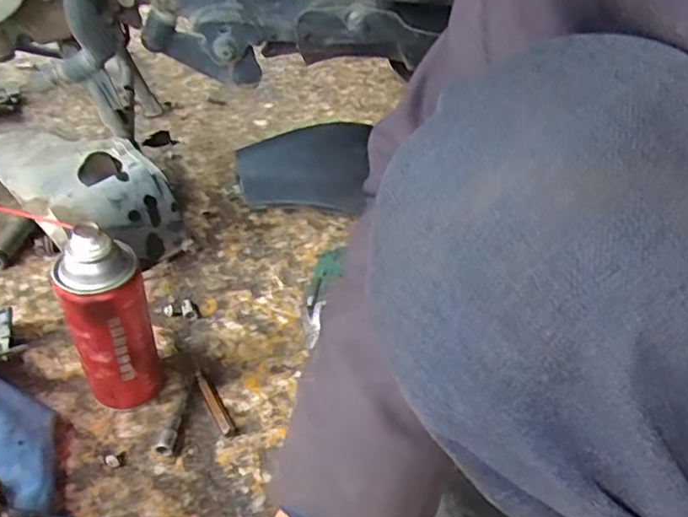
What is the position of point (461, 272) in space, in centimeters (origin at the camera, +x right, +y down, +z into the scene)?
(2.9, 0.4, 14.6)

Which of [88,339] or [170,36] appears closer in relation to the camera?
[88,339]

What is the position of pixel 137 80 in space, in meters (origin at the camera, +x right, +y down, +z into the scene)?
(-0.294, -0.254, 0.850)

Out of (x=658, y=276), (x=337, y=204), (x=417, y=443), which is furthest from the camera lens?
(x=337, y=204)

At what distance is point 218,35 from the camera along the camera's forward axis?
512mm

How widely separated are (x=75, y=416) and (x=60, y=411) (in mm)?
13

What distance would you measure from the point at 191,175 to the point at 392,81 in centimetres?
43.7

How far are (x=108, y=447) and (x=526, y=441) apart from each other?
414 mm

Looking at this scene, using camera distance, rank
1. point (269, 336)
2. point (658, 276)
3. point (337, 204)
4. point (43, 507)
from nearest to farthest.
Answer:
point (658, 276)
point (43, 507)
point (269, 336)
point (337, 204)

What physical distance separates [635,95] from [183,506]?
43.2 centimetres

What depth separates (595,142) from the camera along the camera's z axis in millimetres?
127

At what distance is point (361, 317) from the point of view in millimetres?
291

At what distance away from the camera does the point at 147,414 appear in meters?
0.51

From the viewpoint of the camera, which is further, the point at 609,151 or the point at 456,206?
the point at 456,206

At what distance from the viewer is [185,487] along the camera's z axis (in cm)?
46.2

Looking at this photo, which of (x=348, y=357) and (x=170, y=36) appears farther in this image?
(x=170, y=36)

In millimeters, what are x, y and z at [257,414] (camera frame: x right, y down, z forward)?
(-76, 137, 517)

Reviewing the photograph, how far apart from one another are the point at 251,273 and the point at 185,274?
7.0 centimetres

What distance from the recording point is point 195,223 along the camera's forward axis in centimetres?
70.6

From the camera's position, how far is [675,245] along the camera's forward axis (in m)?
0.12

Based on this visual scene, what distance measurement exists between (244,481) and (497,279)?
39.3 centimetres

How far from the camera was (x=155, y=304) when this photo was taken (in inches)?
23.66

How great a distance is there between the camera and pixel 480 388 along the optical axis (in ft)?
0.50
